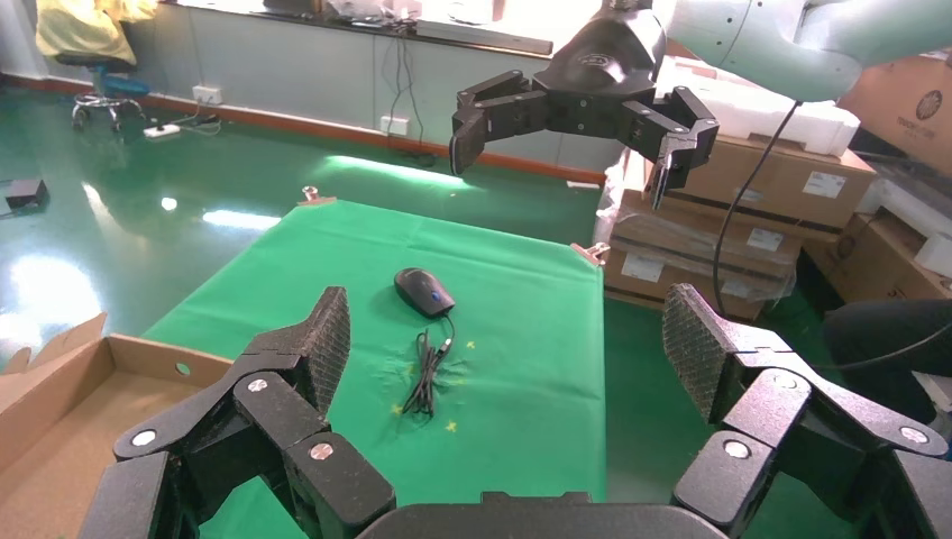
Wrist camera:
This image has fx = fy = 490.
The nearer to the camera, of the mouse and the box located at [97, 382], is the box.
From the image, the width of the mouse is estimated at 60 millimeters.
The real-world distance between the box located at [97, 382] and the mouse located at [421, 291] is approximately 403 millimeters.
